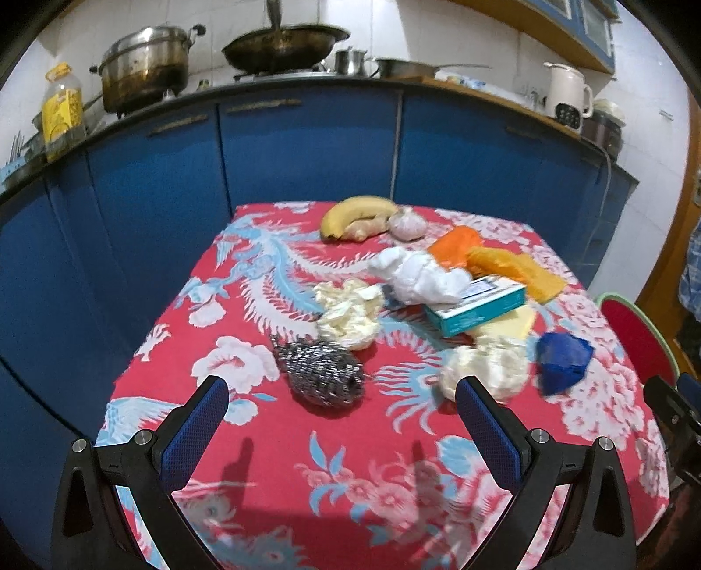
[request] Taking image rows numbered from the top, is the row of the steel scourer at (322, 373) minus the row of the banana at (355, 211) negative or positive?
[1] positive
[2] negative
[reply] [1] positive
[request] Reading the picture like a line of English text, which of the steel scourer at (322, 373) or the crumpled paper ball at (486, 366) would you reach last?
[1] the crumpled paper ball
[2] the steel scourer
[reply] [1] the crumpled paper ball
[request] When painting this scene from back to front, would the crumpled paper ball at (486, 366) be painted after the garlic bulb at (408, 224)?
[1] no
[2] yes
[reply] [2] yes
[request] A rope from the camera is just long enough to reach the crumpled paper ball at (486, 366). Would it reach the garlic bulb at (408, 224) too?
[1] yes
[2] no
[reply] [2] no
